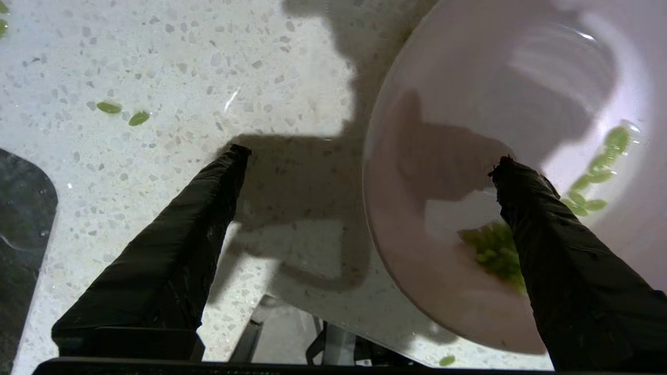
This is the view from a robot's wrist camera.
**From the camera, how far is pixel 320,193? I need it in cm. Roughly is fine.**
~16 centimeters.

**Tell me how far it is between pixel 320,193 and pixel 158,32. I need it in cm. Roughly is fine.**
~10 centimeters.

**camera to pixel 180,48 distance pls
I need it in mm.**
~146 millimeters.

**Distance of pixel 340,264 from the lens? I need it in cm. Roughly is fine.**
~17 centimeters.

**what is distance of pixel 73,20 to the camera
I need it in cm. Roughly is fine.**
~14 centimeters.

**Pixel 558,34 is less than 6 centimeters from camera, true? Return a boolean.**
False

